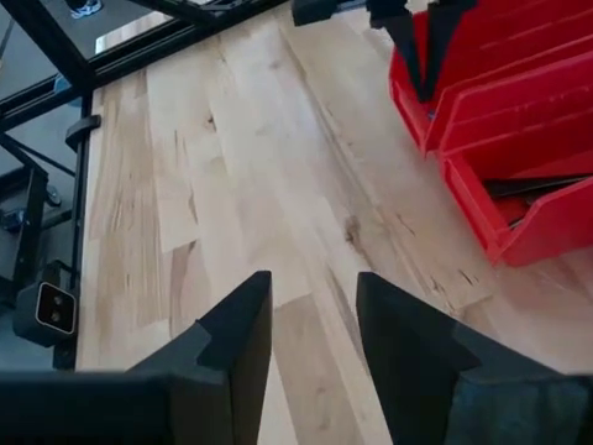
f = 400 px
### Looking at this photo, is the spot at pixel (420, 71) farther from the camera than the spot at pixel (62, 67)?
No

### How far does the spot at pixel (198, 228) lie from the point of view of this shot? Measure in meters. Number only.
0.417

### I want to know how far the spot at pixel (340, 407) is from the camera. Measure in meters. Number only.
0.284

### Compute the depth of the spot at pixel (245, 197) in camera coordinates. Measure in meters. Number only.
0.423

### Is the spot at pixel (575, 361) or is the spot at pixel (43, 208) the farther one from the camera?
spot at pixel (43, 208)

